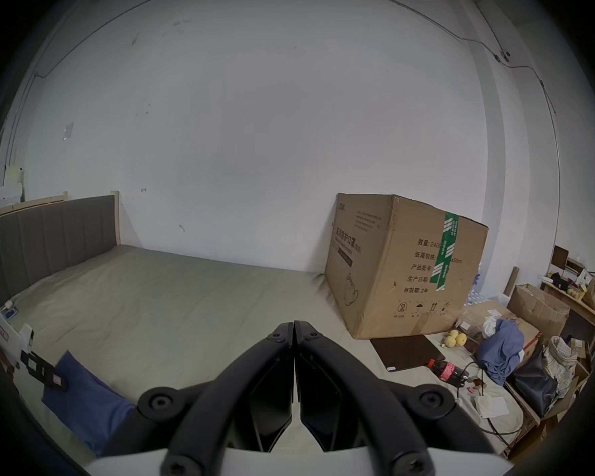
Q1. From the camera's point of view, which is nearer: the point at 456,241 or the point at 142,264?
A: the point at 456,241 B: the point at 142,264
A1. A: the point at 456,241

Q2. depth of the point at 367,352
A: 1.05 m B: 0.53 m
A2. B: 0.53 m

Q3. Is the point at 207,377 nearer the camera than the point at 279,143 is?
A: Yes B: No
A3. A: Yes

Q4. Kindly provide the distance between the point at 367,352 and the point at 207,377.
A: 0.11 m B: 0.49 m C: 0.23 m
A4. B: 0.49 m

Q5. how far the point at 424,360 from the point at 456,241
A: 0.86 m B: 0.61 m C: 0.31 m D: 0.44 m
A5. D: 0.44 m

